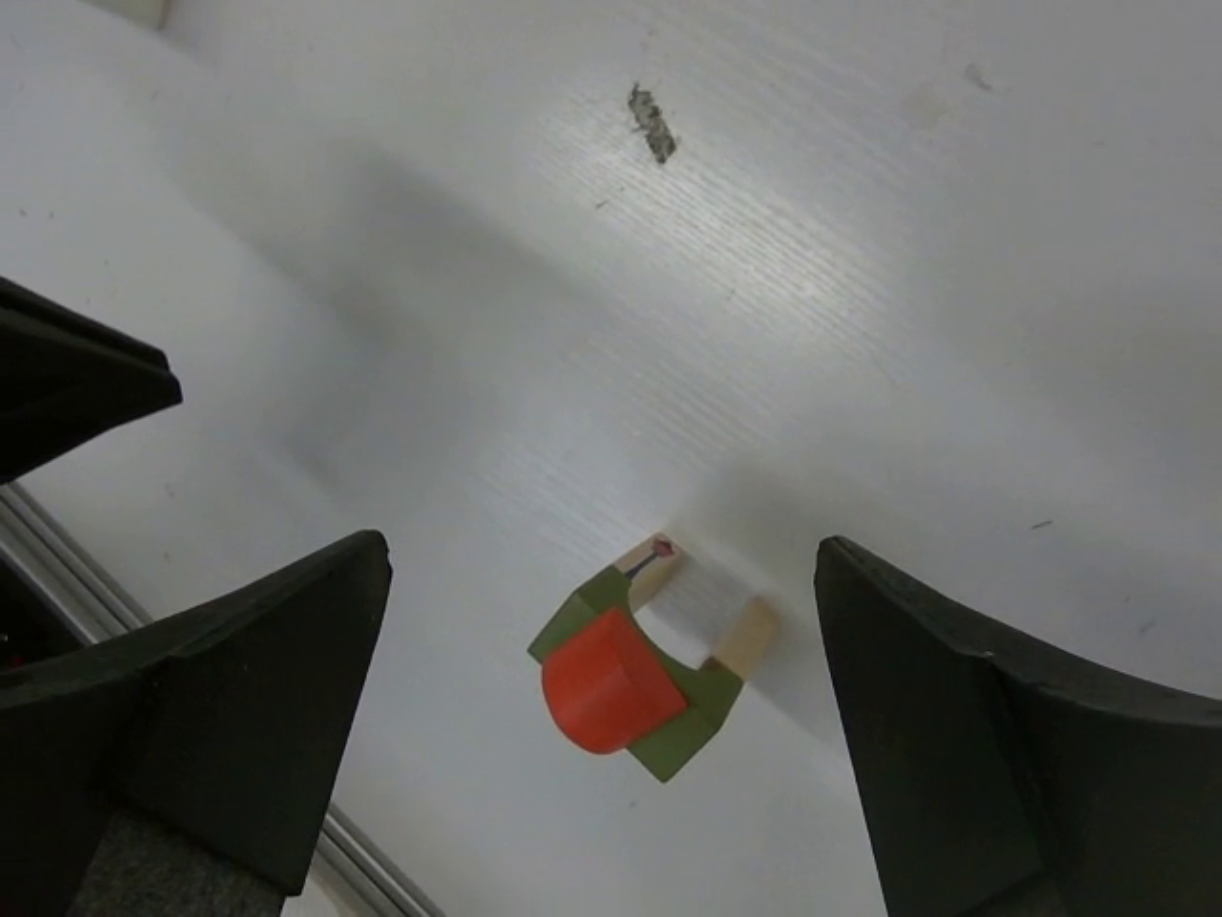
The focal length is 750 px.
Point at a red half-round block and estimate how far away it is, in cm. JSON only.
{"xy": [608, 688], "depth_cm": 21.2}
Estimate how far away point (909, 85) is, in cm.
25.3
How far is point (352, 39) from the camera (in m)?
0.34
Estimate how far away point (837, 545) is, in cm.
13.8
